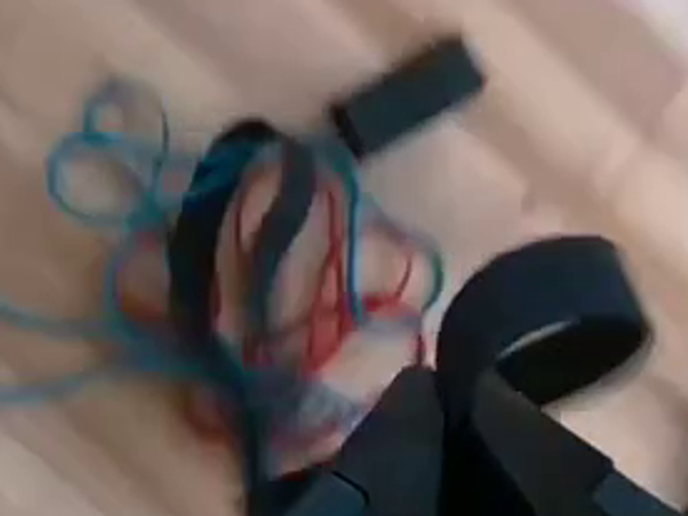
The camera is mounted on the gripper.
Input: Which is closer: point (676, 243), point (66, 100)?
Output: point (66, 100)
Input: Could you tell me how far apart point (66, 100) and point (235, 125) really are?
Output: 50 mm
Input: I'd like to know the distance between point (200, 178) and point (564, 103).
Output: 131 mm
